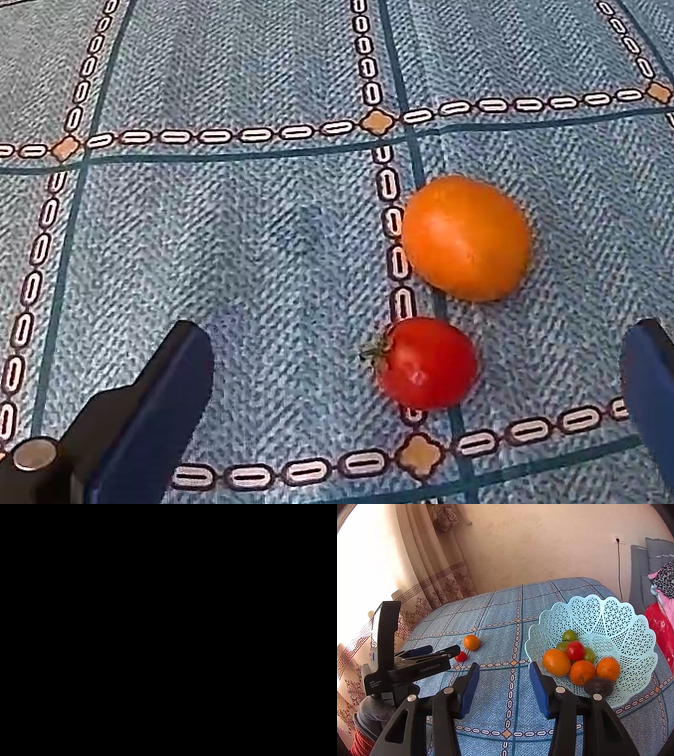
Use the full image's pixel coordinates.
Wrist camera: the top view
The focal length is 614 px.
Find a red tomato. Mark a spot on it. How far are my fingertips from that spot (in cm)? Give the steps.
Where the fingertips would meet: pixel (410, 329), depth ≈ 13.1 cm
Red tomato: pixel (426, 363), depth ≈ 15.6 cm
Forward = object depth - fingertip depth = 15.6 - 13.1 = 2.5 cm
Right of the fingertips ≈ 0.4 cm
Down from the fingertips ≈ 1.6 cm
Distance = √(forward² + right² + down²) = √(2.5² + 0.4² + 1.6²) = 3.0 cm
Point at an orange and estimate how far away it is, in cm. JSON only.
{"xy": [466, 239], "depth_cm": 17.5}
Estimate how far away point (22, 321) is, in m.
0.169
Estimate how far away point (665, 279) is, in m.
0.196
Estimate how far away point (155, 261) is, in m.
0.189
